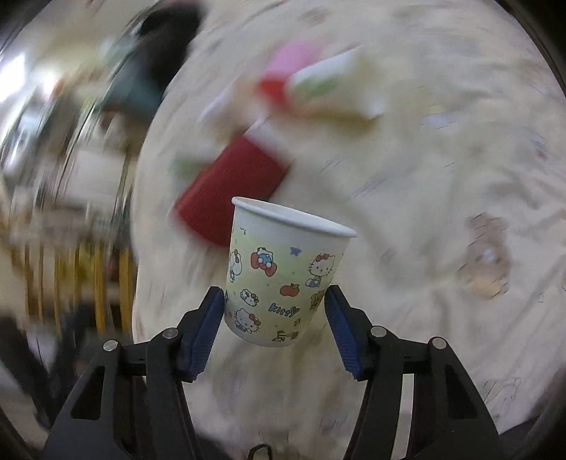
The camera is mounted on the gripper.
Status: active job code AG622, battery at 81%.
Query: How far is the spot at pixel (x=178, y=317) from me, looking through this camera in cm? Return JSON.
Result: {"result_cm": 27.5}
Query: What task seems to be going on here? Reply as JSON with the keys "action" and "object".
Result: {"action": "picking up or placing", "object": "patterned cup"}
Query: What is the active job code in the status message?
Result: The active job code is AG622.
Query: Give me the depth of the spot at pixel (x=337, y=166). Answer in cm. Return JSON.
Result: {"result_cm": 19.5}
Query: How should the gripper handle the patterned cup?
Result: Hold it with a light, even squeeze so that its thin sides don't get crushed.
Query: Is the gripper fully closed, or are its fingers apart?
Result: The gripper's fingers are apart, with a cup between them.
